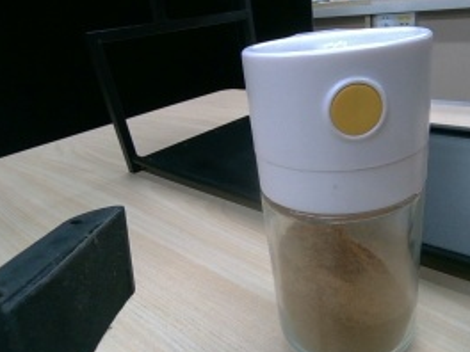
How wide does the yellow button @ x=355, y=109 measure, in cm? 1.5 centimetres
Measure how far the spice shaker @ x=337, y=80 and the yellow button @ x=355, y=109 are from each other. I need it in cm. 1.0 centimetres
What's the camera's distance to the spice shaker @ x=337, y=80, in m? 0.111 metres
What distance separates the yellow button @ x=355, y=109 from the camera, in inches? 4.5 inches
